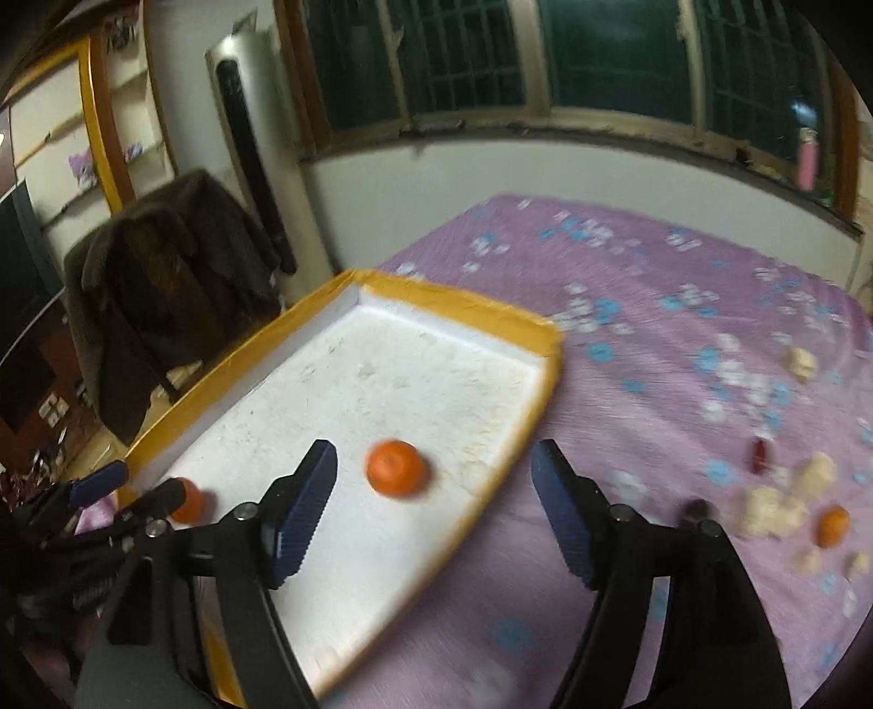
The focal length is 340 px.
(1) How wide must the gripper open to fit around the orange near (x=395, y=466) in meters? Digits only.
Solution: 0.035
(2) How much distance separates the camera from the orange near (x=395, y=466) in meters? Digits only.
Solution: 0.178
